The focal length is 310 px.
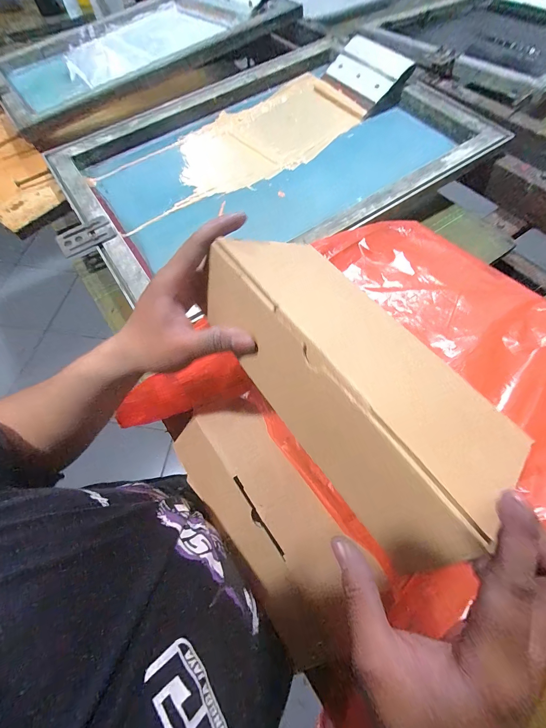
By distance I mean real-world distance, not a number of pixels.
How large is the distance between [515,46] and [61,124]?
111.3 centimetres

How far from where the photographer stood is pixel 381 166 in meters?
0.538

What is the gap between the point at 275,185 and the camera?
53.6 centimetres

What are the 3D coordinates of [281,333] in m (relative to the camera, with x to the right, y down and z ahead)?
(0.005, -0.018, 0.182)

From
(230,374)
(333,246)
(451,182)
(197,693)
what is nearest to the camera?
(197,693)

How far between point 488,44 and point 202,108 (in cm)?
77.8

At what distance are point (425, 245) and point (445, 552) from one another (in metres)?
0.370

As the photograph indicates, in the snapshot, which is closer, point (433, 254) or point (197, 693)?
point (197, 693)

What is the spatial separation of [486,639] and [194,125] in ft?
2.685

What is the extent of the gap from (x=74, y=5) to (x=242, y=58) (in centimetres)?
93.8

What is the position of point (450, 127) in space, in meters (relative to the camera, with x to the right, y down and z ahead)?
(0.316, -0.422, 0.546)

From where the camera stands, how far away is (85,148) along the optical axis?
22.03 inches

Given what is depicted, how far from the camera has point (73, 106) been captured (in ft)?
2.003

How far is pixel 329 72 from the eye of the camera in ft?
2.044

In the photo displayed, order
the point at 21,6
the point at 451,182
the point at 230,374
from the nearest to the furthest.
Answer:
the point at 230,374 < the point at 451,182 < the point at 21,6

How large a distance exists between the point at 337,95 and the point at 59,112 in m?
0.554

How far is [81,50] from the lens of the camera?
2.702ft

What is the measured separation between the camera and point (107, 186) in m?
0.547

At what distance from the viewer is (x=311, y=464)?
0.271m

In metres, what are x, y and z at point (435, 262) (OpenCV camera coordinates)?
(0.203, -0.126, 0.382)

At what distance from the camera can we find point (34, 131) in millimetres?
587

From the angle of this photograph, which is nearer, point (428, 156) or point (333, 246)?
point (333, 246)

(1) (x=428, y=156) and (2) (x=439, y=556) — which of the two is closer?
(2) (x=439, y=556)
